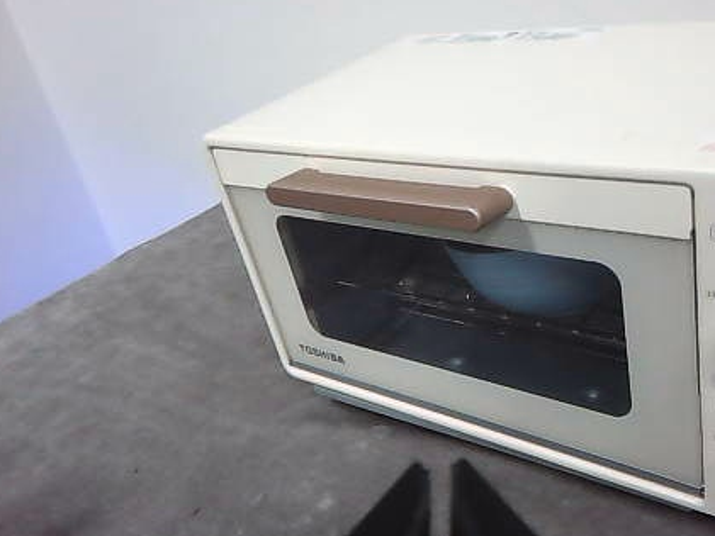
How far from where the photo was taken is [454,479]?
0.122 meters

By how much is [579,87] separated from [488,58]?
10.3 cm

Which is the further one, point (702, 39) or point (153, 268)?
point (153, 268)

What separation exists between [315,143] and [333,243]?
9.6 cm

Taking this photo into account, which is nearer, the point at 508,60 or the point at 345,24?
the point at 508,60

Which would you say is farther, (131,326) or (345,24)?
(345,24)

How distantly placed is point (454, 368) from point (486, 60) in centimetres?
19.3

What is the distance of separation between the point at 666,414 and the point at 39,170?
3.264 feet

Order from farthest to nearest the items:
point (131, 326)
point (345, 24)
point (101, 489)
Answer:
point (345, 24)
point (131, 326)
point (101, 489)

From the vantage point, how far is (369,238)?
0.481 m

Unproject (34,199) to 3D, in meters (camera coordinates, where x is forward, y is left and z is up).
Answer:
(1.125, 0.444, 0.094)

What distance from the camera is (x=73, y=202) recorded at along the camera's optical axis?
1.157 meters

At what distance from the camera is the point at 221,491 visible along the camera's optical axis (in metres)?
0.493

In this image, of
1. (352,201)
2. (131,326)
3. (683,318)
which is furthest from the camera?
(131,326)

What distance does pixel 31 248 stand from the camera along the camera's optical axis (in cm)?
113.4

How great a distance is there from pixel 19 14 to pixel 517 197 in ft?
3.124

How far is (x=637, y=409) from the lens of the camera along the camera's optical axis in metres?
0.350

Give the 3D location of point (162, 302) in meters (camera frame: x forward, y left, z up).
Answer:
(0.760, 0.186, -0.034)

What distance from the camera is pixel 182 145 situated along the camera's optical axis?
1.049m

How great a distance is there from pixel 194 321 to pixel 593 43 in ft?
1.390

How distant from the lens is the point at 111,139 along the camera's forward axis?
3.665 feet

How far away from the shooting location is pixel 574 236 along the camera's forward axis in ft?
1.059

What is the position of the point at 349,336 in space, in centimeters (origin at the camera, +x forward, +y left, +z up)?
(49.1, 0.5, -4.4)
